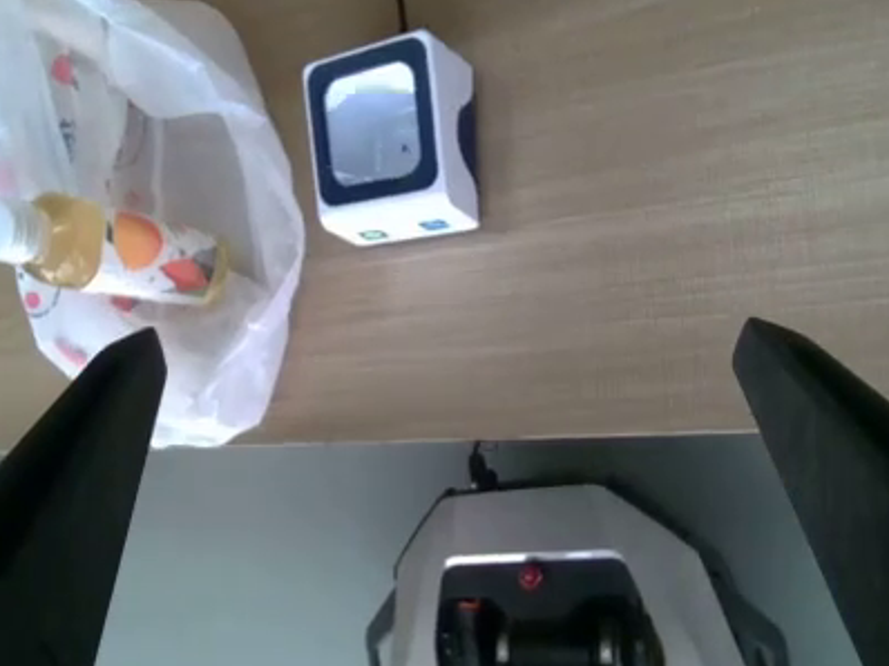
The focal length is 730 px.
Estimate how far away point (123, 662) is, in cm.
158.9
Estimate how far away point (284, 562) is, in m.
1.390
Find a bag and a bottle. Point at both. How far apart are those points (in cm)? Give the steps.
Bag: pixel (119, 119), depth ~ 59.6 cm
Bottle: pixel (94, 251), depth ~ 48.1 cm
Gap in the image plane ~ 13.3 cm
Depth gap = 59.6 - 48.1 = 11.5 cm
Straight-line distance = sqrt(gap in the image plane**2 + depth gap**2) = sqrt(13.3**2 + 11.5**2) = 17.6 cm
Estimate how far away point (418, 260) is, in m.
0.484
